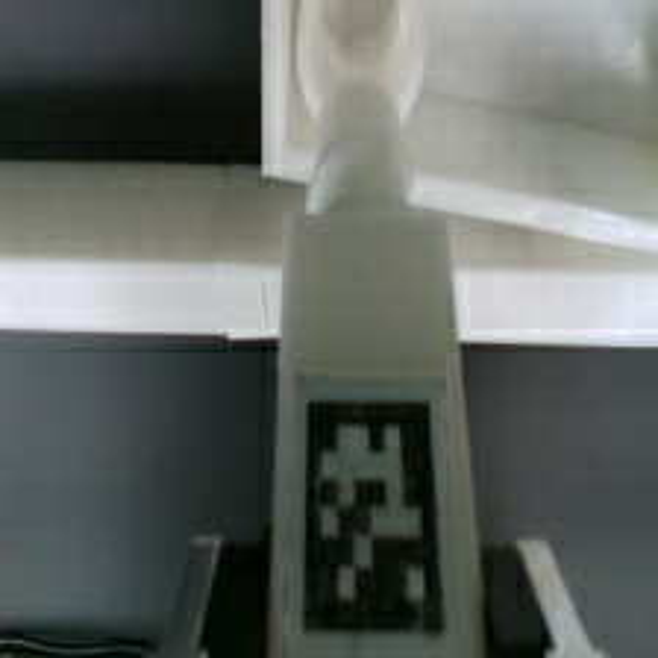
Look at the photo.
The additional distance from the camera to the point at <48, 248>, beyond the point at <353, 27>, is 2.9 centimeters.
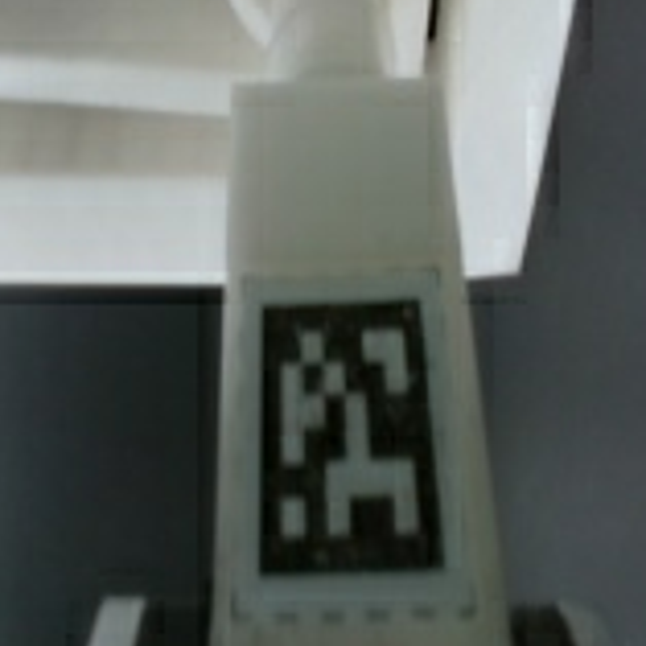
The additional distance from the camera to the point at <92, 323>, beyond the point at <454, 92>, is 7.5 centimeters.
